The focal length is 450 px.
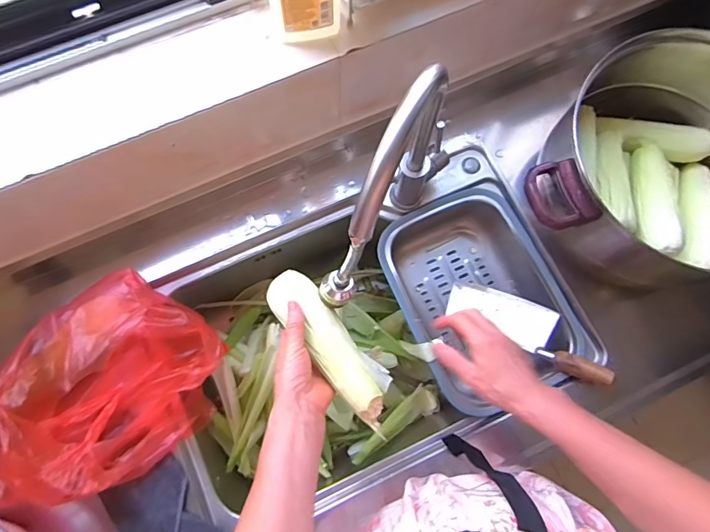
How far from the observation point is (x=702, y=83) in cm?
71.3

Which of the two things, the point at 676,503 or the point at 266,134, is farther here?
the point at 266,134

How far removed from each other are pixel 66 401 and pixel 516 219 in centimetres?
73.3

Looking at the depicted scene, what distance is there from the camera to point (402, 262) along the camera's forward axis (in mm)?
825

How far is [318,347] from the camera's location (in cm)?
54.1

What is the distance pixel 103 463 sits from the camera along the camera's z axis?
576mm

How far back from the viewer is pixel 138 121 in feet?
1.97

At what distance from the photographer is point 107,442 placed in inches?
23.17

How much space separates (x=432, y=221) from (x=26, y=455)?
689mm

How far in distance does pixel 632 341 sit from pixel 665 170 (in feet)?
3.17

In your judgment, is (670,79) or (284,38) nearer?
(284,38)

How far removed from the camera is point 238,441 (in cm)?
74.5

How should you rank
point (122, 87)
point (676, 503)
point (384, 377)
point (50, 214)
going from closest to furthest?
point (676, 503), point (384, 377), point (122, 87), point (50, 214)

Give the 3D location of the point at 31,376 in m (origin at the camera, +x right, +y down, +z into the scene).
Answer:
(-0.422, 0.144, 0.581)

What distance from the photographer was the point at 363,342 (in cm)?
80.4

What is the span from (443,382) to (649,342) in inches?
42.46

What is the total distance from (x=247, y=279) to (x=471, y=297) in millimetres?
422

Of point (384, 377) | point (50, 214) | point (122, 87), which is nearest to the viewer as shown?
point (384, 377)

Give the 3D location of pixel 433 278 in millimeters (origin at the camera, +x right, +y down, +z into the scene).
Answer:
(142, 23, 832)

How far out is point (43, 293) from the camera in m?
0.97

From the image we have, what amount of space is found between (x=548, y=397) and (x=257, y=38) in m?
0.57

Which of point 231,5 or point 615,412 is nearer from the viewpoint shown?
point 231,5

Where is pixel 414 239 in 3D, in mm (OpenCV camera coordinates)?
(107, -47, 831)
